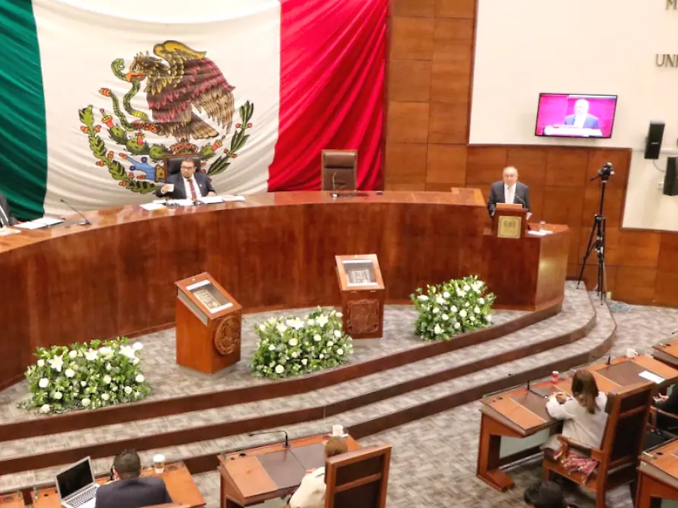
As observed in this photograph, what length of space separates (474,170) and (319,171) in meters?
1.82

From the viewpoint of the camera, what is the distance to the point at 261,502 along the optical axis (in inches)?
171

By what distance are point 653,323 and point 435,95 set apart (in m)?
3.51

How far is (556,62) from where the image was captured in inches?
367

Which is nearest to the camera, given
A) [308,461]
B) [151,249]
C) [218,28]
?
[308,461]

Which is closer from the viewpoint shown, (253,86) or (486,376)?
(486,376)

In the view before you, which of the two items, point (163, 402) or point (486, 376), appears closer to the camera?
point (163, 402)

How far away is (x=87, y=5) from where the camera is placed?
779 cm

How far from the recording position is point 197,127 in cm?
883

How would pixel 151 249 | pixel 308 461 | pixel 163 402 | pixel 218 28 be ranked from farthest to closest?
pixel 218 28 > pixel 151 249 > pixel 163 402 > pixel 308 461

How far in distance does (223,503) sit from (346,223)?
383 centimetres

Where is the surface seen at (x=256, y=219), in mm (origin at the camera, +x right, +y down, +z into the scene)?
(-770, -323, 7713)

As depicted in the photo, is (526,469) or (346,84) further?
(346,84)

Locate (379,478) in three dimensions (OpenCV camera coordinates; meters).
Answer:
(0.20, 1.14, 4.20)

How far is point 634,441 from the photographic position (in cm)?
526

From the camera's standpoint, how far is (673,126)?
9215 mm

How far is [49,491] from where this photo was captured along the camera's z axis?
428cm

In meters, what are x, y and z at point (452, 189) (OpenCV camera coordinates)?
(1.19, -0.68, 8.67)

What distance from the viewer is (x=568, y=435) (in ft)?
17.7

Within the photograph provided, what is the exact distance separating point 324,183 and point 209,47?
1.87m

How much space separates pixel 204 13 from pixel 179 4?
0.93ft

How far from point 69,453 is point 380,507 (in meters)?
2.34

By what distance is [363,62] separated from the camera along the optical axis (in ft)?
31.3
